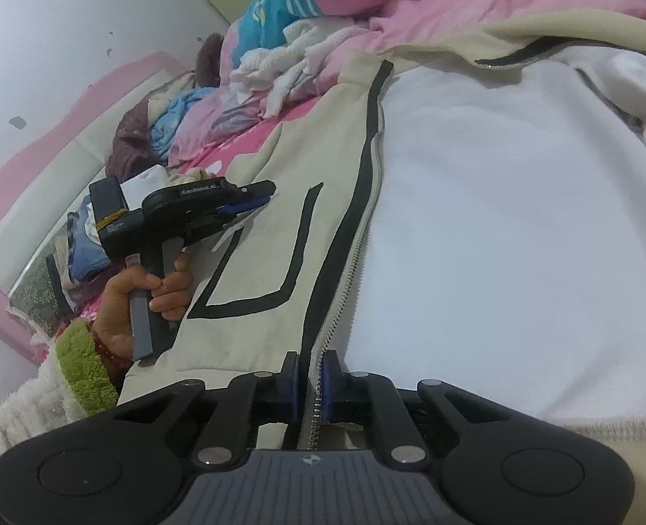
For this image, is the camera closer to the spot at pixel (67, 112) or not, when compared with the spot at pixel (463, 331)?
No.

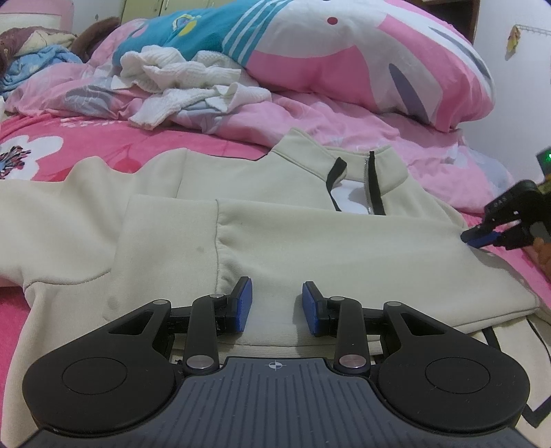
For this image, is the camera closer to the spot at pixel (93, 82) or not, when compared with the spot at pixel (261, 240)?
No.

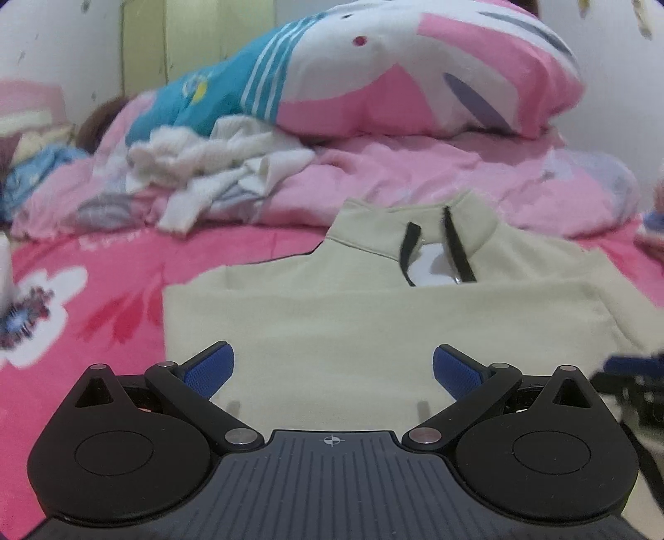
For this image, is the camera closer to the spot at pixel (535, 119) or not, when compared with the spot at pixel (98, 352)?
No.

